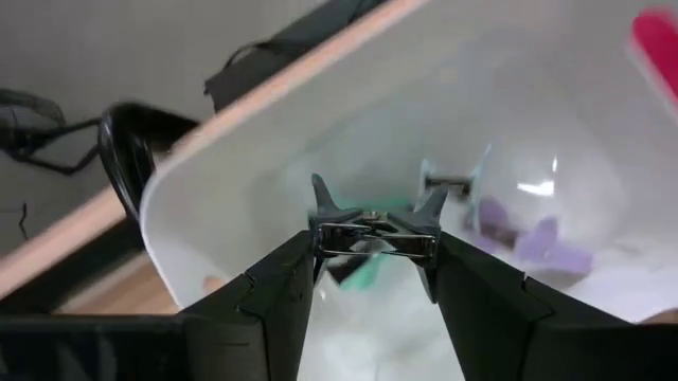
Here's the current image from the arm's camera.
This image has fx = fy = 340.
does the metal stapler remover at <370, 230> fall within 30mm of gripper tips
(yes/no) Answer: Yes
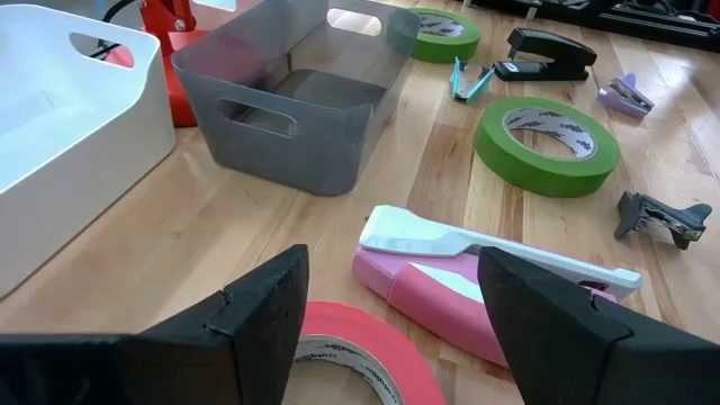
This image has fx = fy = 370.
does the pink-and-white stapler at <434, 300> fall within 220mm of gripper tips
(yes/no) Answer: Yes
